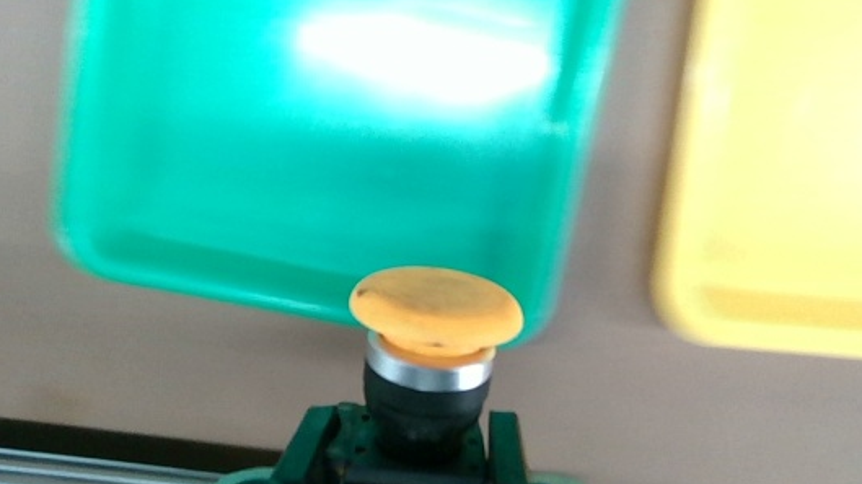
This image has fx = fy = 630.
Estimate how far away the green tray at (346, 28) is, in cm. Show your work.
Actual size: about 25.6 cm
Edge pixels: (72, 39), (600, 82)
Size in pixels = sqrt((600 - 72)^2 + (82 - 39)^2) = 530 px
Distance = focal length * actual size / size in pixels = 630 * 25.6 / 530 = 30.4 cm
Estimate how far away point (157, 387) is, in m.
0.36
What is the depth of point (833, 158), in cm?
34.2
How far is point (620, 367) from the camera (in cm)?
36.2
